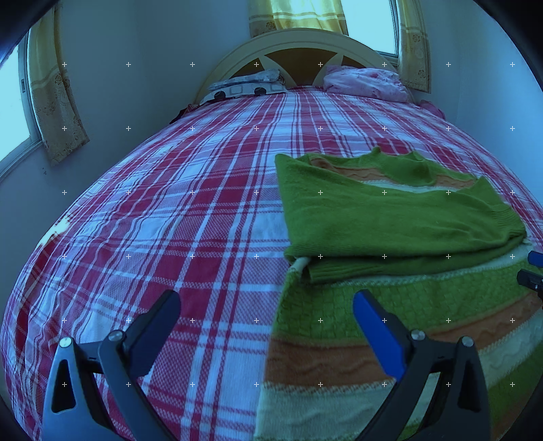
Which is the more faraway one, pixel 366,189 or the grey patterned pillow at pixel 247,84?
the grey patterned pillow at pixel 247,84
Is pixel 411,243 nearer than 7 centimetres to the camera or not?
nope
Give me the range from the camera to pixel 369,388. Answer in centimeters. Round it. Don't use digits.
nine centimetres
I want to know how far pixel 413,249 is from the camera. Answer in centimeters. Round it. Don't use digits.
fifteen centimetres
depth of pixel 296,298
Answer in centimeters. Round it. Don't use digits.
fifteen centimetres
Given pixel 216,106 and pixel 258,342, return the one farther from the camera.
pixel 216,106
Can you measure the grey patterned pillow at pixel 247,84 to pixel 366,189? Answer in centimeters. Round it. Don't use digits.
one hundred thirty-three centimetres
